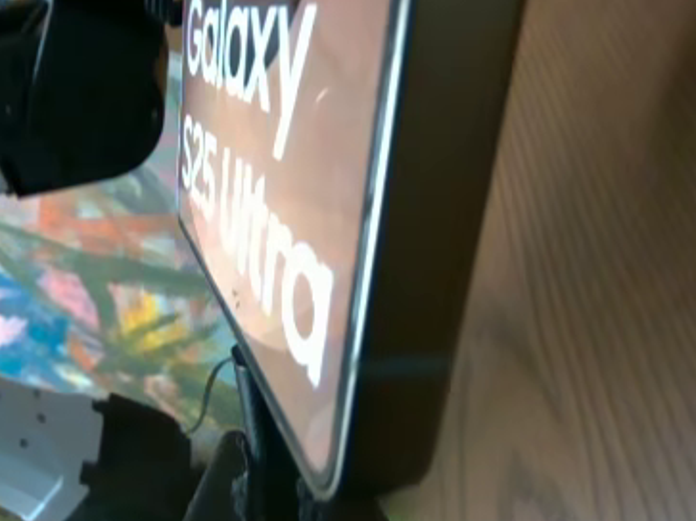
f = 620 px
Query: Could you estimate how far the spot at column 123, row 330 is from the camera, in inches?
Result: 48.0 inches
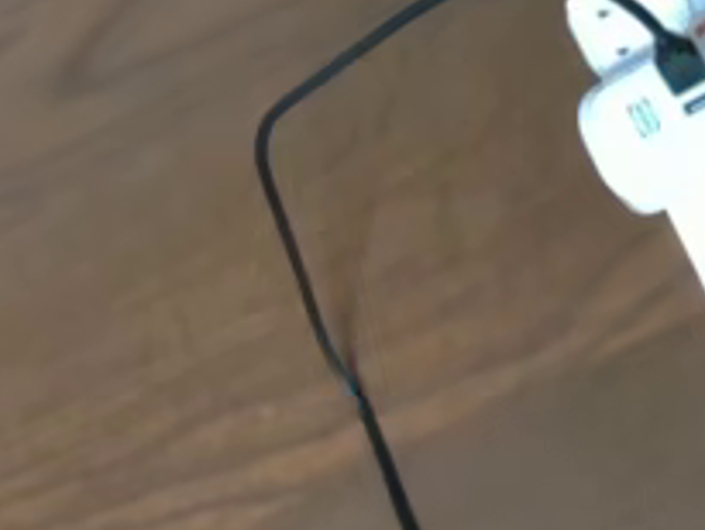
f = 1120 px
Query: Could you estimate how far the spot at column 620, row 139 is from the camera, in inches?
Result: 16.4 inches
